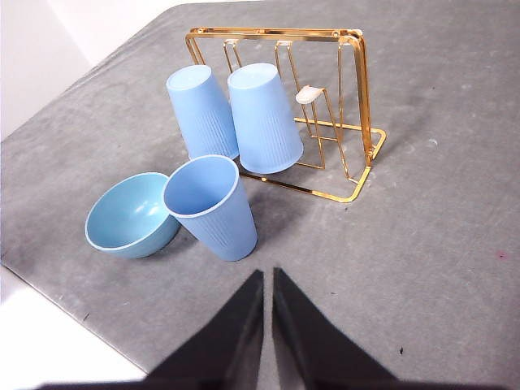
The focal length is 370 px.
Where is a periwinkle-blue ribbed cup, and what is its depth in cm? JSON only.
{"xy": [205, 195], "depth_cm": 40.5}
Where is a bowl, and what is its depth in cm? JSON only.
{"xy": [128, 225], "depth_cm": 49.5}
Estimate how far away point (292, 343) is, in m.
0.084
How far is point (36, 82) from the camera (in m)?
1.378
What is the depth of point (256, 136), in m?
0.416
